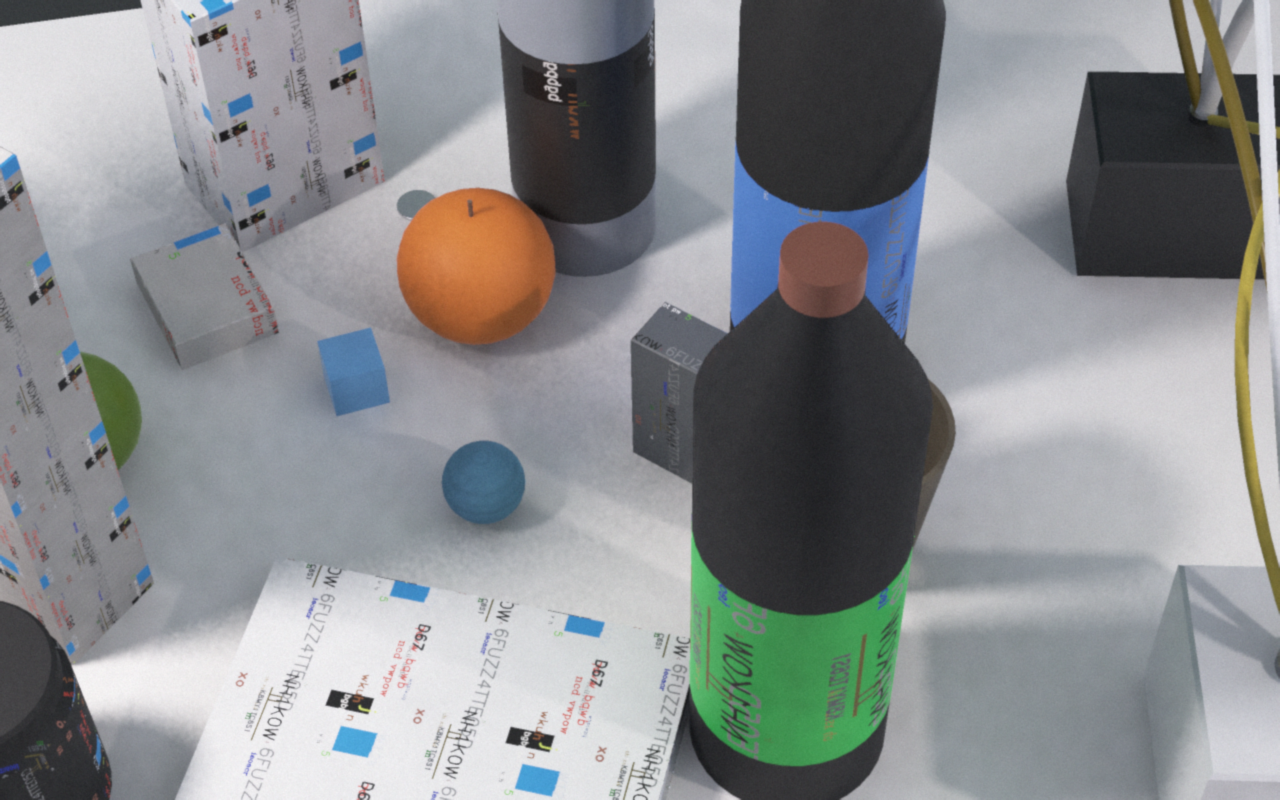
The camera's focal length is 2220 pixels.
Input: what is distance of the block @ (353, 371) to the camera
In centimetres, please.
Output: 109.2 centimeters.
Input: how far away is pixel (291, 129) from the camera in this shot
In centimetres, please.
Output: 114.1 centimeters.
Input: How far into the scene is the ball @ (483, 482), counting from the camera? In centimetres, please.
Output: 103.8 centimeters.
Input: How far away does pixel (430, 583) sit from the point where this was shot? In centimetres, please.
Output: 104.6 centimeters.
